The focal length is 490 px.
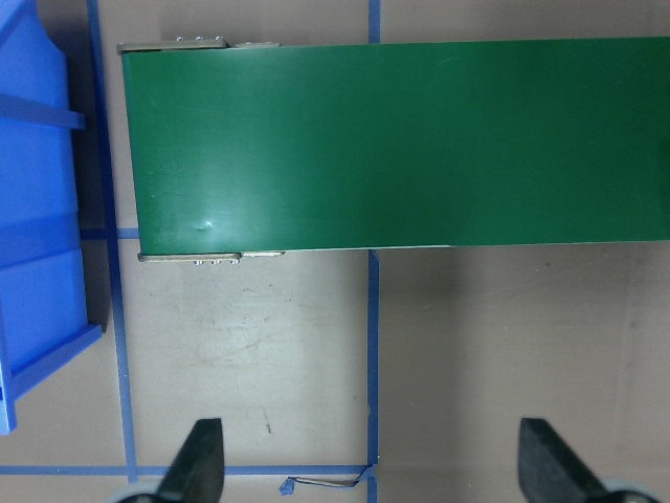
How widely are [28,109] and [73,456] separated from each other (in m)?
0.337

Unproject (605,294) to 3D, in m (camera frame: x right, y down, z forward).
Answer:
(0.251, 0.039, 0.455)

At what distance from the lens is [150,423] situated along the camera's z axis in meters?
0.477

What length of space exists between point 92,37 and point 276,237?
9.57 inches

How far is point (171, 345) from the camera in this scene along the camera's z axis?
1.521 ft

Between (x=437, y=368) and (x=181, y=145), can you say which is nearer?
(x=181, y=145)

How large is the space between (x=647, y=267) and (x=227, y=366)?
40.5cm

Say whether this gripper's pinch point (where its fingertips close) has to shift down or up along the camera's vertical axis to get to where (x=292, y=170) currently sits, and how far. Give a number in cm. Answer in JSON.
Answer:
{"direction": "up", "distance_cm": 12.1}

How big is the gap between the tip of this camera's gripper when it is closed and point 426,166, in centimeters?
24.7

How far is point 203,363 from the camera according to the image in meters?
0.467

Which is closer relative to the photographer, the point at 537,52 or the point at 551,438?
the point at 551,438

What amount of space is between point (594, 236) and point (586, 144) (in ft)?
0.231

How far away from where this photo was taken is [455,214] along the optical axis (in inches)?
14.64

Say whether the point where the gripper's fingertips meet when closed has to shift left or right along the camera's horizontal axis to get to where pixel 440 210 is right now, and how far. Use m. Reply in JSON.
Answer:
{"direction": "right", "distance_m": 0.066}

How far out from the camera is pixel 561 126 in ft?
1.191

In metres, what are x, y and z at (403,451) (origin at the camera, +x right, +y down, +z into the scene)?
(0.065, 0.196, 0.481)

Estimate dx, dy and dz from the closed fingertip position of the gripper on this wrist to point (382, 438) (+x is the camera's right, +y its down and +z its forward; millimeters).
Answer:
(32, 125, 319)

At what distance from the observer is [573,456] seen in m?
0.121

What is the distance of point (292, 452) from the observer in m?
0.482

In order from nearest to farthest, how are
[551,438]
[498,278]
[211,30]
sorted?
1. [551,438]
2. [211,30]
3. [498,278]

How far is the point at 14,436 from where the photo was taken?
1.574 ft

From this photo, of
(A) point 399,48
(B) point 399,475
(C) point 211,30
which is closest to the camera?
(A) point 399,48

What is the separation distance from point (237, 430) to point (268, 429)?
0.031 meters

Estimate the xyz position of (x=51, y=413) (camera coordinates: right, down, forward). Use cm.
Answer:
(-28.1, 15.7, 47.5)

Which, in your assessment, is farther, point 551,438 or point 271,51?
point 271,51

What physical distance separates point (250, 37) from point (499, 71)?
0.689 feet

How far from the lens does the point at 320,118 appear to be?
0.362m
